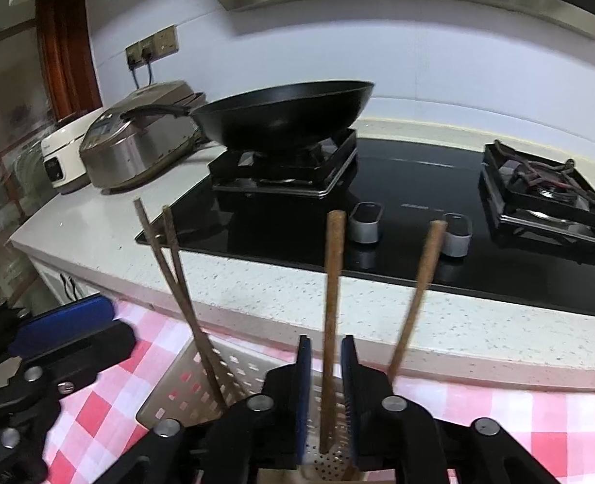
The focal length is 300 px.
**Question:** From where this photo was taken, how far away is pixel [560, 193]? (in inches) Just the number.
**Answer:** 12.8

**Question:** Which object has the greater depth, pixel [434, 358] or pixel [260, 23]?
**Answer:** pixel [260, 23]

**Question:** Is the separation between pixel [371, 467] and the camera under 5 inches? (yes/no)
**Answer:** yes

